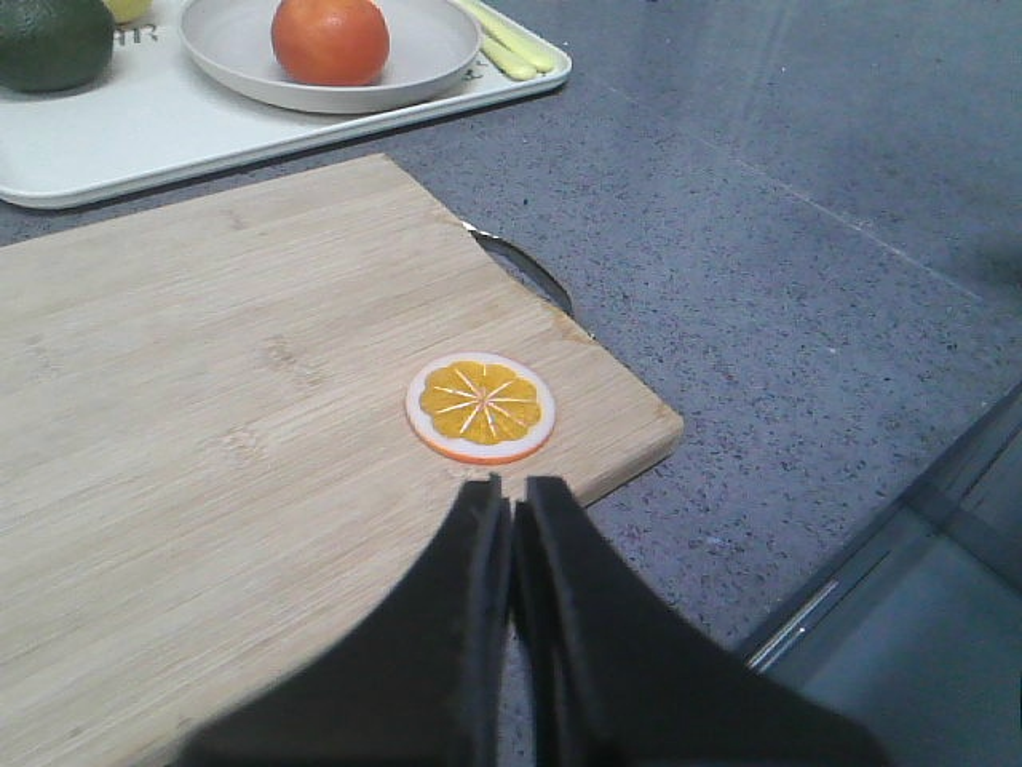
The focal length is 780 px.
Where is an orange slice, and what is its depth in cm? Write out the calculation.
Position in the image: (481, 408)
Opposite edges: (406, 408), (554, 408)
Apparent span = 554 - 406 = 148 px
Actual span ≈ 5.7 cm
Distance from the camera = focal length · actual span / apparent span = 780 · 5.7 / 148 = 30.0 cm
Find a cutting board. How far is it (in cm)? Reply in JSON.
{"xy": [209, 430], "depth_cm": 28.7}
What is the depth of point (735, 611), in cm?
27.0
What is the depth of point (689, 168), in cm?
48.9
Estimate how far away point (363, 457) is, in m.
0.284
